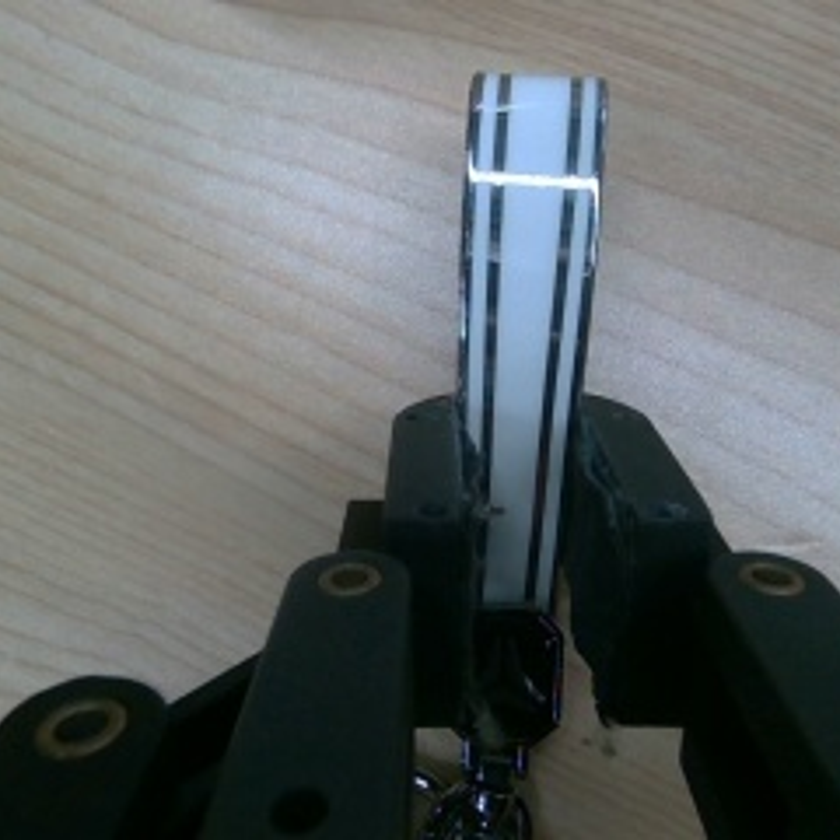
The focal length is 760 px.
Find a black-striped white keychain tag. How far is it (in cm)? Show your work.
Location: (533, 134)
Edges: (509, 602), (540, 78)
Size in the image = √((540 − 509)² + (602 − 78)²) = 525 px
True size ≈ 6.0 cm
Depth = focal length × true size ÷ size in the image = 760 × 6.0 ÷ 525 = 8.7 cm
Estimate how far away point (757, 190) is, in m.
0.115
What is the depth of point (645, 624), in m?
0.076
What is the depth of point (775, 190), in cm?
11.5
